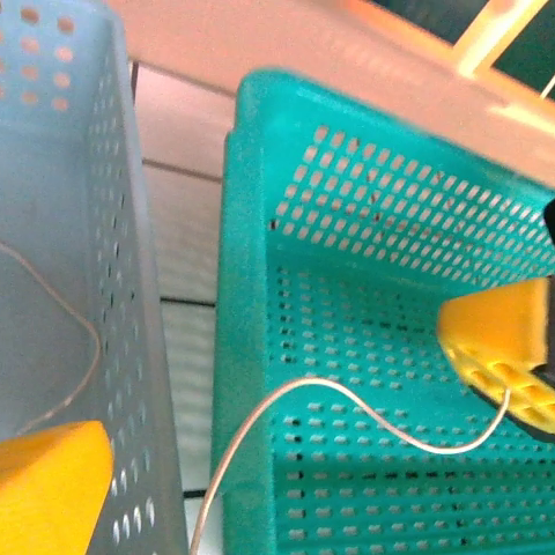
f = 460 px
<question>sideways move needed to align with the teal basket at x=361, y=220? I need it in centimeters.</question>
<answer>Close to 2.0 centimeters right.</answer>
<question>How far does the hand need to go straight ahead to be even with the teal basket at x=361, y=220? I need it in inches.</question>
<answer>The teal basket at x=361, y=220 is 8.8 inches ahead.</answer>
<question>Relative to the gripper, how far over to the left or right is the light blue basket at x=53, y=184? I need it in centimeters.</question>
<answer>15.2 centimeters left, approximately.</answer>
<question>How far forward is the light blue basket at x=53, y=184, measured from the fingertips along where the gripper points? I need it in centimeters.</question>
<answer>I'd say 17.6 centimeters.</answer>
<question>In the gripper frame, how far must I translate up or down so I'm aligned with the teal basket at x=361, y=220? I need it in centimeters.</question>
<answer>It's 2.8 centimeters down in the gripper's frame.</answer>
